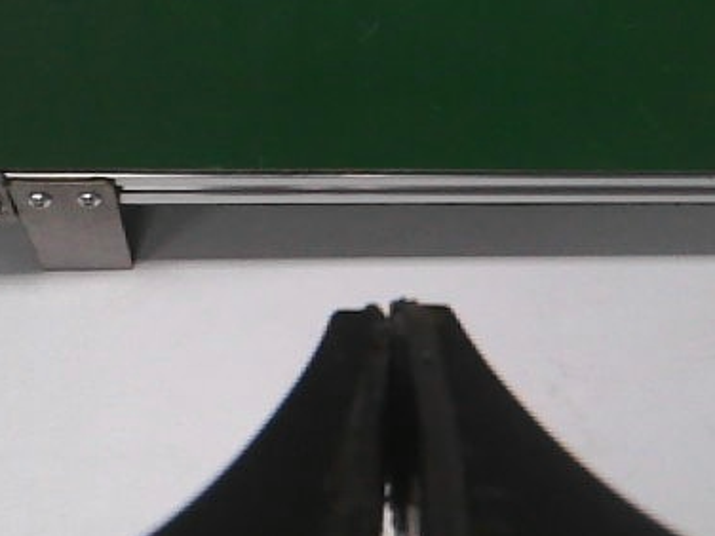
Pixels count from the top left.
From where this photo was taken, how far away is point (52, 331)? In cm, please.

35.8 cm

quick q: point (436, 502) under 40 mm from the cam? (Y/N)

N

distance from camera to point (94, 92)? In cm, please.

32.3 cm

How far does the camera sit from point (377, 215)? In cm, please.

39.1 cm

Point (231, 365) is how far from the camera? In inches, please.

14.2 in

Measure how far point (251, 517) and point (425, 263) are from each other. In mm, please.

312 mm

